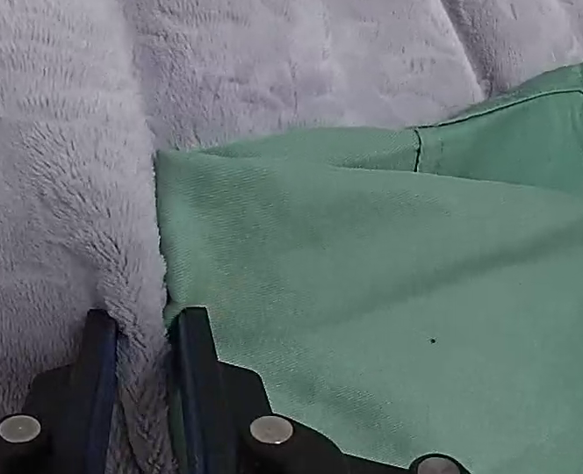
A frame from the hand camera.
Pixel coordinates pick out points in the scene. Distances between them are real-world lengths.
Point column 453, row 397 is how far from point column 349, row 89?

Approx. 8.8 centimetres.

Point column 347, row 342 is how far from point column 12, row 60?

Approx. 10.1 centimetres.

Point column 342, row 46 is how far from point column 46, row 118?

Approx. 8.8 centimetres.

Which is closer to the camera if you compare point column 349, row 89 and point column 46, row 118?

Point column 46, row 118.

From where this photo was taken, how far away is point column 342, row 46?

Approx. 15.2 centimetres.

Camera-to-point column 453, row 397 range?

Approx. 13.7 centimetres.

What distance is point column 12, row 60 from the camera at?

Approx. 10.5 centimetres.

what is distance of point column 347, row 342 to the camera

Approx. 12.6 centimetres.

